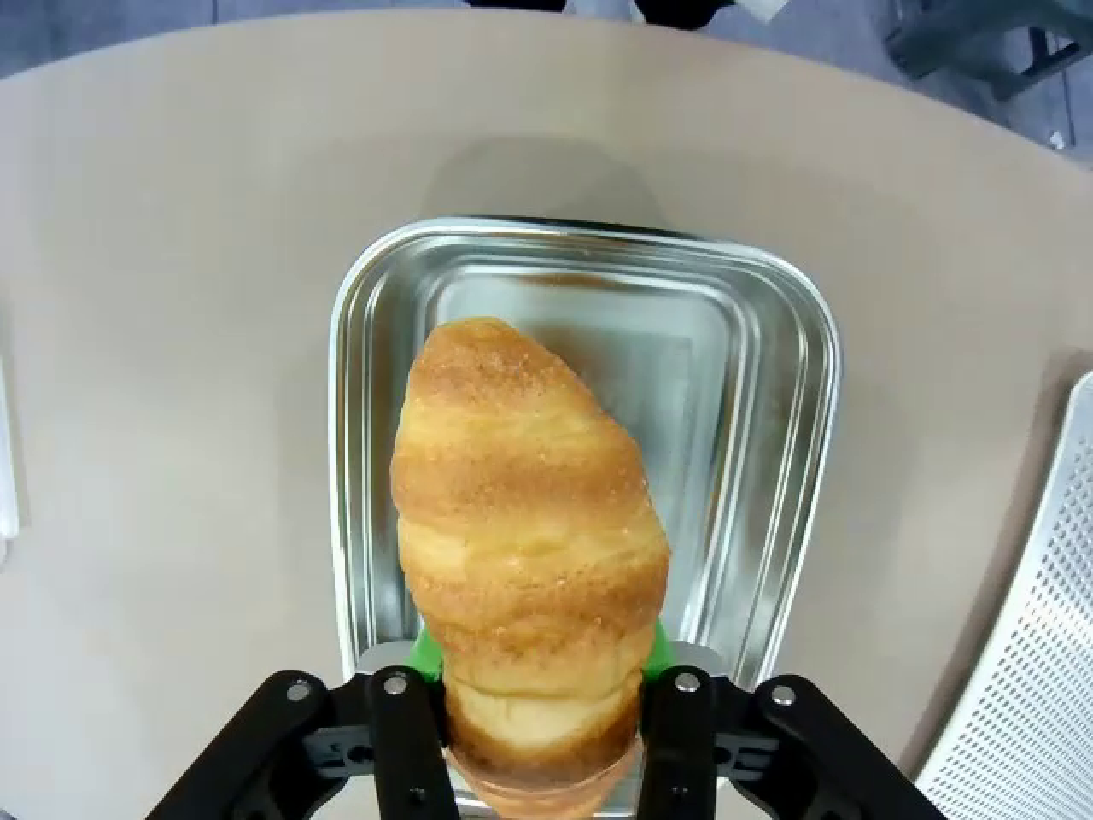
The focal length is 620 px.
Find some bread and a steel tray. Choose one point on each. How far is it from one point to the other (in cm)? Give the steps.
Bread: pixel (531, 547), depth ≈ 9.8 cm
Steel tray: pixel (788, 446), depth ≈ 16.2 cm
Gap across the image ≈ 6.9 cm
Depth gap = 16.2 - 9.8 = 6.4 cm
Distance = √(gap across the image² + depth gap²) = √(6.9² + 6.4²) = 9.4 cm
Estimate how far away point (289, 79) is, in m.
0.178
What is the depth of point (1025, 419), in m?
0.196
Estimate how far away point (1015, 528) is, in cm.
20.9
